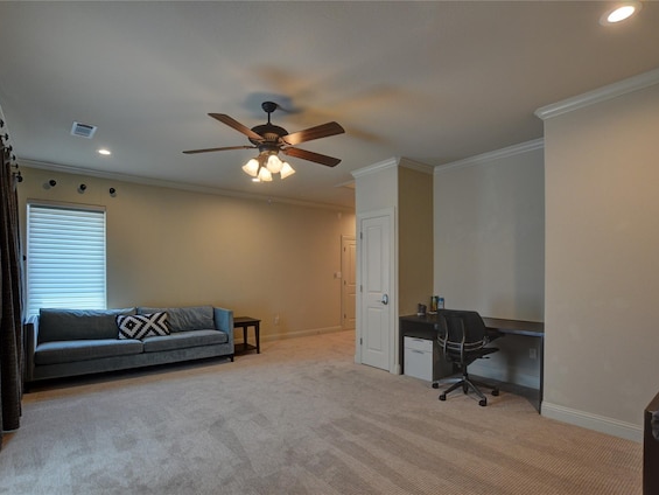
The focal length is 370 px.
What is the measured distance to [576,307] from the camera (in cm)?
313

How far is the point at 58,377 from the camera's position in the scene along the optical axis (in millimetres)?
4048

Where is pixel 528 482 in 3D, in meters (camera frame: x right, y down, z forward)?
(1.21, 1.44, 2.29)

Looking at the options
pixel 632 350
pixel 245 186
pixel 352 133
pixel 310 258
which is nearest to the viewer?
pixel 632 350

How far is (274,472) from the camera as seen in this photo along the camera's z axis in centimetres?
237

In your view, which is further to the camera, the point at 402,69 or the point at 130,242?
the point at 130,242

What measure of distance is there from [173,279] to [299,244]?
97.1 inches

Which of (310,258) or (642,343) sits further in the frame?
(310,258)

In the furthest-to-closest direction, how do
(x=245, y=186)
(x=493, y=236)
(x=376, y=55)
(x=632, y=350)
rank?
(x=245, y=186) → (x=493, y=236) → (x=632, y=350) → (x=376, y=55)

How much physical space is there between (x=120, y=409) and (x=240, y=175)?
331cm

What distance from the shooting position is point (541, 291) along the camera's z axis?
13.5 feet

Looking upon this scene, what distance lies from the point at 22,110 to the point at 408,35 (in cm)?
332

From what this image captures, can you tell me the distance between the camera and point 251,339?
21.1ft

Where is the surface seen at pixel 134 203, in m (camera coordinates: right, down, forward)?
(-2.93, -0.66, 5.40)

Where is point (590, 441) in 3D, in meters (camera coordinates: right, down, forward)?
(1.95, 1.46, 2.83)

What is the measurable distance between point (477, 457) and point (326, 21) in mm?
2967

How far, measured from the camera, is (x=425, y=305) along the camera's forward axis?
5.02m

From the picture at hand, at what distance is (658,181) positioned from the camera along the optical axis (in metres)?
2.79

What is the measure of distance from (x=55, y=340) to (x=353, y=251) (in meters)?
5.53

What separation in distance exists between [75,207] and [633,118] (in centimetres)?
618

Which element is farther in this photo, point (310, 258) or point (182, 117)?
point (310, 258)

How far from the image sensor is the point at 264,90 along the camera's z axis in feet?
9.30

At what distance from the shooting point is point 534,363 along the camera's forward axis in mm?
4199
